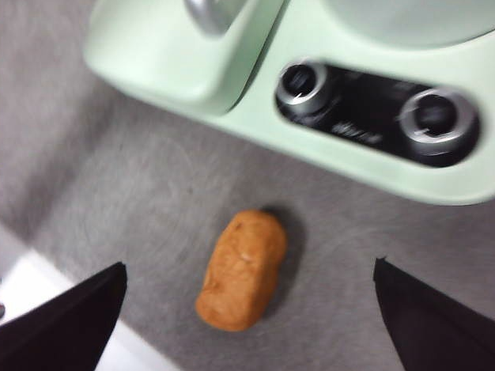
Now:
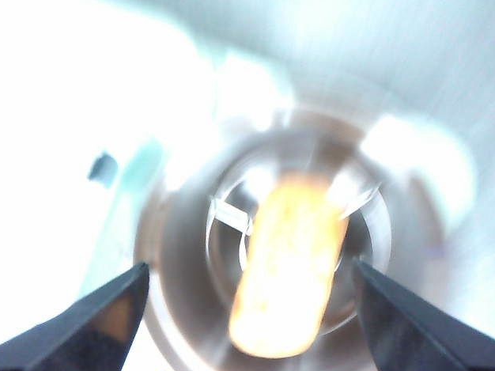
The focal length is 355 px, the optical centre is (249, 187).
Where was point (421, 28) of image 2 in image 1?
out of view
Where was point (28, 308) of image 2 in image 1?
[179, 36]
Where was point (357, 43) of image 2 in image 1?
out of view
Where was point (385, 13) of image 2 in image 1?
out of view
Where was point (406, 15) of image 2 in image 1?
out of view
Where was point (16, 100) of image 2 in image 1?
out of view
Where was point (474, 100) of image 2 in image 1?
out of view
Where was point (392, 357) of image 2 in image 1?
on the gripper
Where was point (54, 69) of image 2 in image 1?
out of view
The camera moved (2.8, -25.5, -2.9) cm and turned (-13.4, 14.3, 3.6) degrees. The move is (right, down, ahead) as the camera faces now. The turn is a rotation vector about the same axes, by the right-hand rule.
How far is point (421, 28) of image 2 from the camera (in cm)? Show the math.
Same point in image 1: out of view, so can't triangulate
Estimated depth ≈ 27.5 cm
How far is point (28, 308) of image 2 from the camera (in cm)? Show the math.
Same point in image 1: (179, 36)
Lens distortion: small
Corrected for the turn = (179, 36) rotated by (13.4, -14.3, -3.6) degrees = (45, -89)
Parallax in y = -89 − 308 = -397 px
Pixels from centre = -89 − 187 = -276 px
Depth = (focal length × move down − pixels from centre × move ahead) ÷ parallax = (355 × (-25.5) − (-276) × (-2.9)) ÷ (-397) = (-9052.5 − 800.4) ÷ (-397) = -9852.9 ÷ (-397) = 24.8 cm
